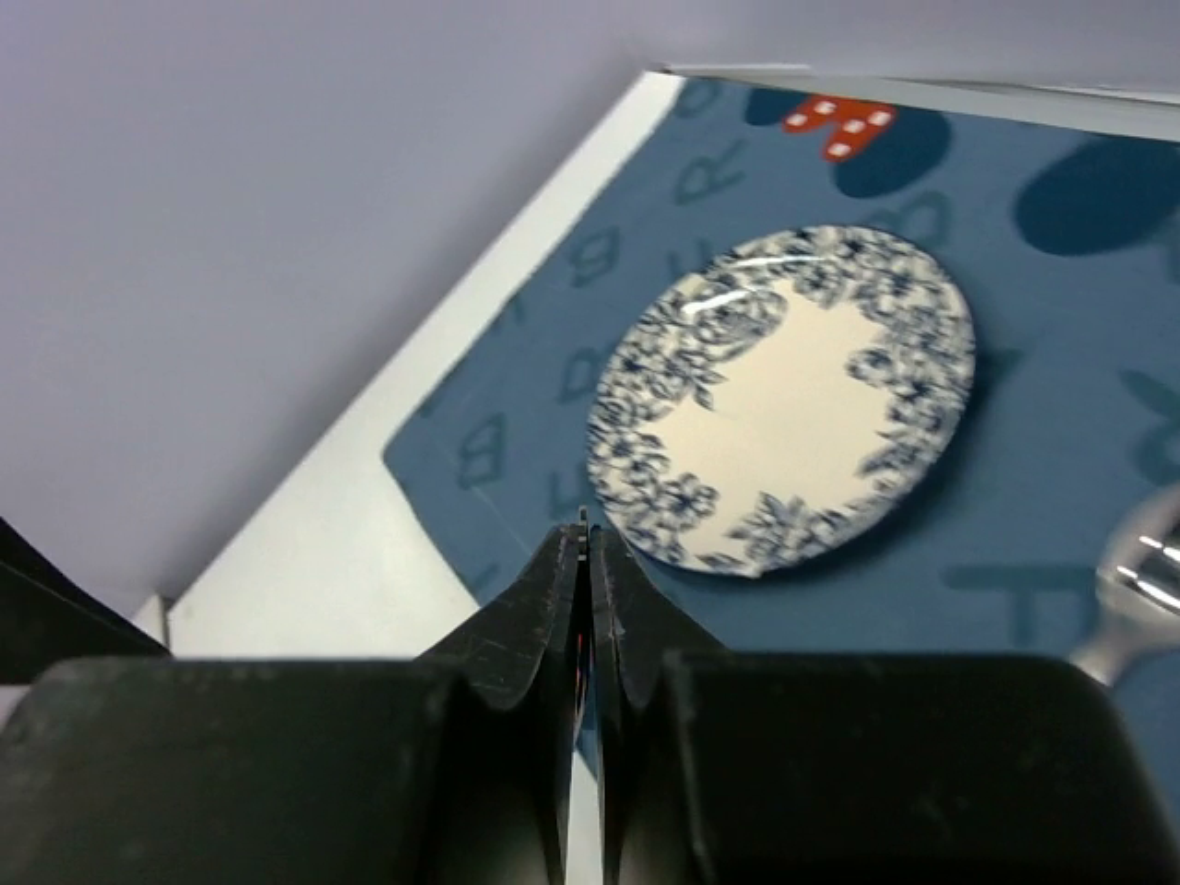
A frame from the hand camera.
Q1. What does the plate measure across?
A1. 21.0 cm

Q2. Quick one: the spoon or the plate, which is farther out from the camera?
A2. The plate

